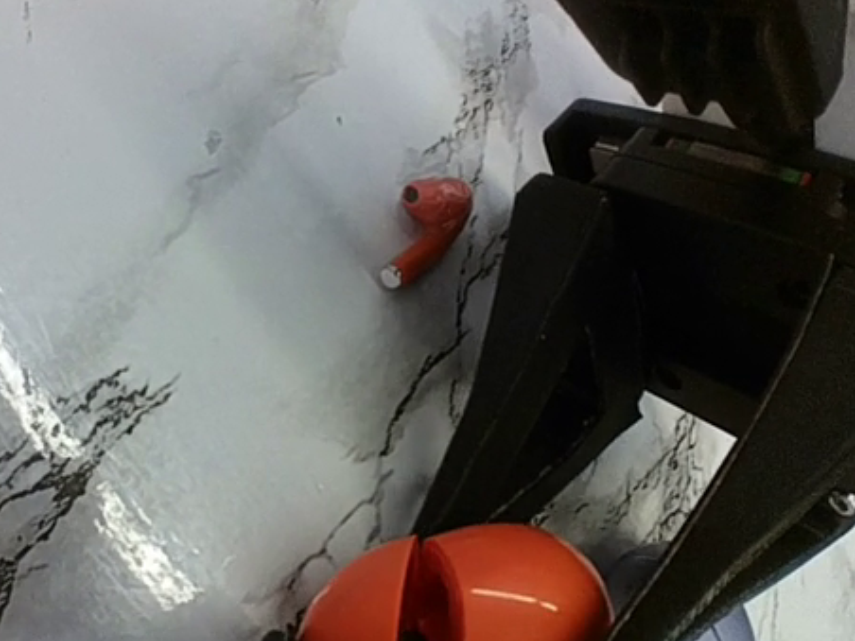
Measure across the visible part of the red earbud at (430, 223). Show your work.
True span ≈ 2.4 cm
Endpoints: (416, 278), (442, 179)
Span in pixels = √((442 − 416)² + (278 − 179)²) = 102 px
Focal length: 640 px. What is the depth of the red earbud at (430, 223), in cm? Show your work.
Distance from the camera = focal length × true span / span in pixels = 640 × 2.4 / 102 = 15.1 cm
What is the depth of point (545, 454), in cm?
12.7
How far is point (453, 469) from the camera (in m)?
0.11
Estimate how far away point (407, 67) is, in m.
0.17
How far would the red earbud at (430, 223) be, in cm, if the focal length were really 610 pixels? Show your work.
Distance from the camera = focal length × true span / span in pixels = 610 × 2.4 / 102 = 14.4 cm
